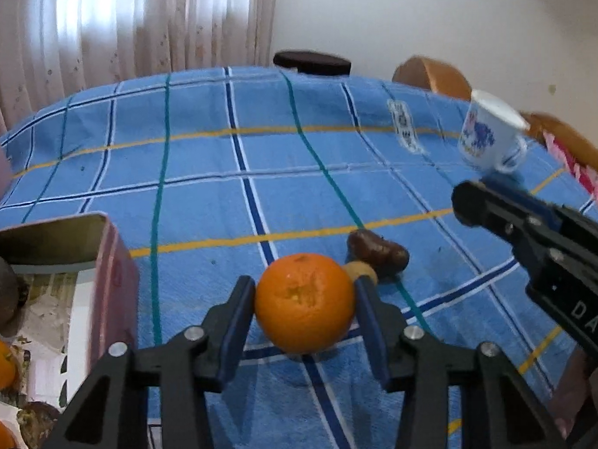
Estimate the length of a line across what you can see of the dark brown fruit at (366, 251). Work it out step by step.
Actual span ~ 4.2 cm
Edge pixels: (346, 241), (404, 270)
Span in the image = sqrt((404 - 346)**2 + (270 - 241)**2) = 65 px
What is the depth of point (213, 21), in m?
1.28
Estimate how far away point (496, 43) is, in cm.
157.6
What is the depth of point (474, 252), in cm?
19.5
